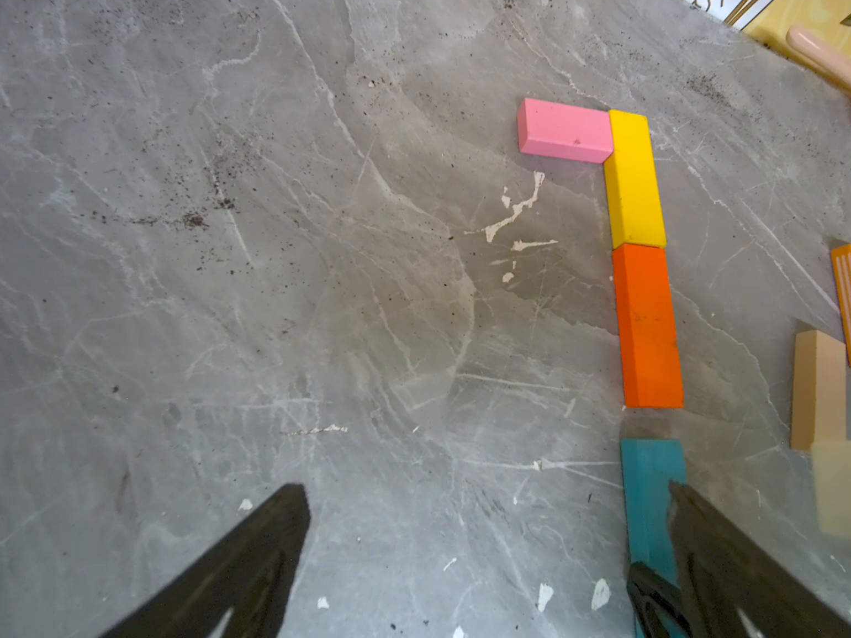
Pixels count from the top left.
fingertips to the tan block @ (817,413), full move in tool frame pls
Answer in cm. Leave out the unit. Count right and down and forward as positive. 20.7, 7.5, 11.0
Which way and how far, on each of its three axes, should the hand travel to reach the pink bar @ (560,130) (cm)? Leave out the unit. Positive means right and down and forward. 5.0, -7.0, 18.9
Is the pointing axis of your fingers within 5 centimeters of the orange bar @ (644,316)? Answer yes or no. no
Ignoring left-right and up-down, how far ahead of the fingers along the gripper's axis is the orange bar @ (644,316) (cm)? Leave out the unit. 12.4
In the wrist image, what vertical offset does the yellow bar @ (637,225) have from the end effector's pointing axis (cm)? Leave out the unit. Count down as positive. -2.1
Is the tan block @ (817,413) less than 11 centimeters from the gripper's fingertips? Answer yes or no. no
